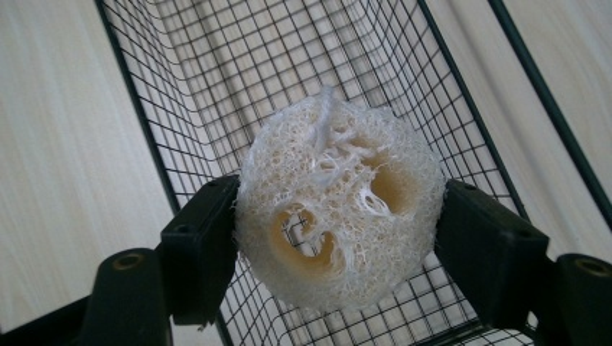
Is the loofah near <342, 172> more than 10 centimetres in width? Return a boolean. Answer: False
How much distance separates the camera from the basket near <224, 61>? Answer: 23.3 centimetres
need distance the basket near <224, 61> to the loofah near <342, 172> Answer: 19.3 centimetres
